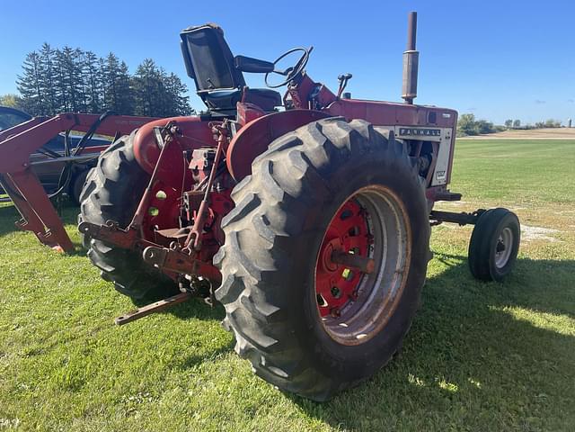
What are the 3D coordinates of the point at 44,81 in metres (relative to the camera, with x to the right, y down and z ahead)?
(-28.46, -15.73, 47.16)

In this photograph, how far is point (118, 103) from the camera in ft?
154

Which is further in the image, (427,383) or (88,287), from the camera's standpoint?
(88,287)

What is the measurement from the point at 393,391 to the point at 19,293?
3.65 m

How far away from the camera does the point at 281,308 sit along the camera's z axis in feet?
6.02

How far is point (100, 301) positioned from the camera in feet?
12.3

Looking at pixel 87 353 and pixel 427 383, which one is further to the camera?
pixel 87 353

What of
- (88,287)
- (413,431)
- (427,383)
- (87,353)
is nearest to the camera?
(413,431)

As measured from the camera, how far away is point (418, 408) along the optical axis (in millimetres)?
2223

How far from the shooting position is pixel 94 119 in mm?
6348

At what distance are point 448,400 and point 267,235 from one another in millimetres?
1461

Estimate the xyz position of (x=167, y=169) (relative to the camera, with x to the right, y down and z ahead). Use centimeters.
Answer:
(-90, -35, 302)

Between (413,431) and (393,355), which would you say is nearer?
(413,431)

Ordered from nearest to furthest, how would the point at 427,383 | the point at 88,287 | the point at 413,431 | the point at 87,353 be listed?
the point at 413,431
the point at 427,383
the point at 87,353
the point at 88,287

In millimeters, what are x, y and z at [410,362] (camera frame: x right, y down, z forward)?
(804, 957, 2639)

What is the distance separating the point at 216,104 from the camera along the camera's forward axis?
334 cm

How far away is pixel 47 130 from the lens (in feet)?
17.9

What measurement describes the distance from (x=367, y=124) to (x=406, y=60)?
2.55 meters

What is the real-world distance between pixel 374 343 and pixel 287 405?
2.04ft

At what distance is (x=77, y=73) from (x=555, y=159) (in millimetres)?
48701

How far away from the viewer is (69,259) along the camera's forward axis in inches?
198

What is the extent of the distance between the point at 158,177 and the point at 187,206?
0.53 metres

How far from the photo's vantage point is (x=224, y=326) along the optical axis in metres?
2.04
